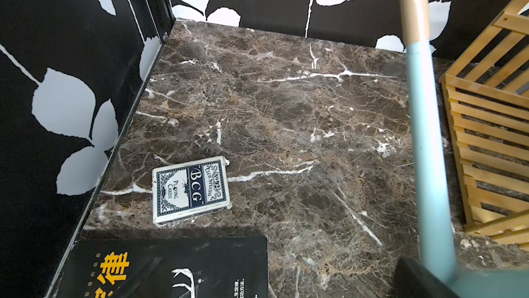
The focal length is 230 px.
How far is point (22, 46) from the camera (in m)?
0.223
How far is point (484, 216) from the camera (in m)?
0.326
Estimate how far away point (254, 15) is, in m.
0.477
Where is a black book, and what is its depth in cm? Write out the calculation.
Pixel: (214, 297)
Edge pixels: (57, 294), (267, 294)
Size in pixels = 267 - 57 = 210 px
True size ~ 20.4 cm
Distance from the camera = focal length * true size / size in pixels = 230 * 20.4 / 210 = 22.3 cm
